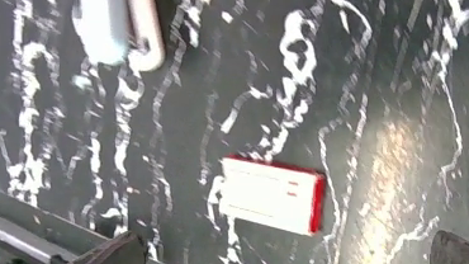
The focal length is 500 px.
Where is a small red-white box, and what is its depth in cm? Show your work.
Location: (266, 193)
Opposite edges: (265, 225), (275, 165)
Apparent size = sqrt((275 - 265)^2 + (225 - 165)^2) = 61 px
Actual size: about 4.1 cm
Distance = focal length * actual size / apparent size = 500 * 4.1 / 61 = 33.6 cm
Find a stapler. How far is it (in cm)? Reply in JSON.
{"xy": [114, 13], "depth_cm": 34.3}
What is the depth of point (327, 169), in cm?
31.5
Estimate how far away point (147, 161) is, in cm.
40.0
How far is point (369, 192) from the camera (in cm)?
30.1
